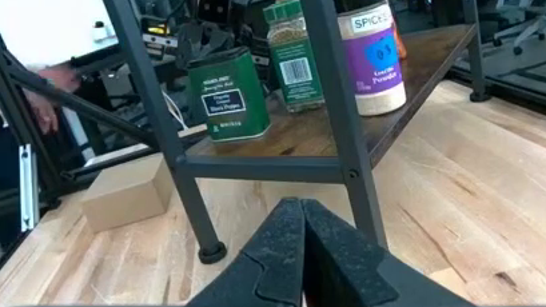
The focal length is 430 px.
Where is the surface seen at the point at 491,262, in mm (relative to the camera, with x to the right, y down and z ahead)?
(169, 84, 339)

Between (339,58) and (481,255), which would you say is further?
(481,255)

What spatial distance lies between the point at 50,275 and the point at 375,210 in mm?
408

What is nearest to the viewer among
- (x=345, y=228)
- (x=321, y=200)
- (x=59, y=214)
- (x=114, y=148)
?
(x=345, y=228)

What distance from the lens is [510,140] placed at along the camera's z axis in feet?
1.653

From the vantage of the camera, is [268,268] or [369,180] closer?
[268,268]

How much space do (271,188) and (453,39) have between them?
0.295 m

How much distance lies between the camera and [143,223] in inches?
22.44

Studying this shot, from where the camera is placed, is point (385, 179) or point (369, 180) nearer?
point (369, 180)

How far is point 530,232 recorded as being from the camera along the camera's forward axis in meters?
0.358

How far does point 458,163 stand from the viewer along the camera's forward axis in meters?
0.489

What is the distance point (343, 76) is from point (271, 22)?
163 millimetres

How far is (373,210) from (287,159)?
0.077 m

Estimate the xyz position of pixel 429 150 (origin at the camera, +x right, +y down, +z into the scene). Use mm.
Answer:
(193, -4, 540)

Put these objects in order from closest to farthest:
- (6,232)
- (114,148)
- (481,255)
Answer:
1. (481,255)
2. (6,232)
3. (114,148)

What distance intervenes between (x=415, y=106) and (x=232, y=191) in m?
0.287

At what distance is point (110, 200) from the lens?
568 mm

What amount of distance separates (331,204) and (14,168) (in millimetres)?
650

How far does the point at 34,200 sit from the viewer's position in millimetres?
682

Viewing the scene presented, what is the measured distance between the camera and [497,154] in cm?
48.4

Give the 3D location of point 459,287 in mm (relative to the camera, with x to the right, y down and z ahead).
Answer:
(138, 99, 325)

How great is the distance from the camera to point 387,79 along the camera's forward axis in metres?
0.360

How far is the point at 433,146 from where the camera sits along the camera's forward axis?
548mm
